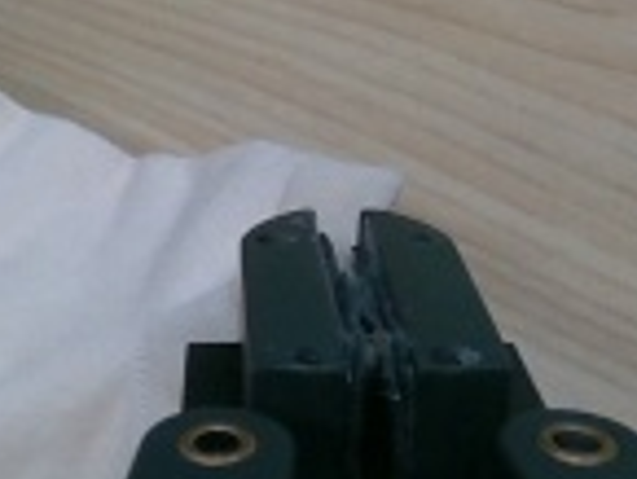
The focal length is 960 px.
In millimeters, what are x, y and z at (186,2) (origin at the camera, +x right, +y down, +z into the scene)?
(-34, -61, 243)

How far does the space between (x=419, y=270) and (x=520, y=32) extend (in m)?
0.137

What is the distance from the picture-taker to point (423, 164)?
7.95 inches

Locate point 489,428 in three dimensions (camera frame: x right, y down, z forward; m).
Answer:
(0.014, 0.015, 0.079)

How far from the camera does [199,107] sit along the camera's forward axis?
22.1 centimetres

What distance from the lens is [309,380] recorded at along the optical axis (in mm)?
78

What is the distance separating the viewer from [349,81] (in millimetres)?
219

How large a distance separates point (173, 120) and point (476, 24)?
73 mm

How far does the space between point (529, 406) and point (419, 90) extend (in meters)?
0.139

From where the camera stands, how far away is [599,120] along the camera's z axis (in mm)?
201

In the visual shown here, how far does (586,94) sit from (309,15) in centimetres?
6.9

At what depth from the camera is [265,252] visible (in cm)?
9.9

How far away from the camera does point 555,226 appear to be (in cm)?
18.9

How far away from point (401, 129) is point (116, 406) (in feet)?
0.344

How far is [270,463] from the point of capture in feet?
0.227

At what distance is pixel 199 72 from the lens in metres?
0.228

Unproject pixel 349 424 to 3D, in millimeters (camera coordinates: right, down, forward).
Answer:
(2, 15, 80)
